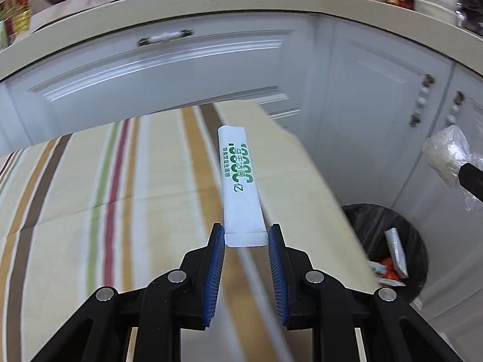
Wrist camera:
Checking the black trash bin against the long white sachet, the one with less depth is the long white sachet.
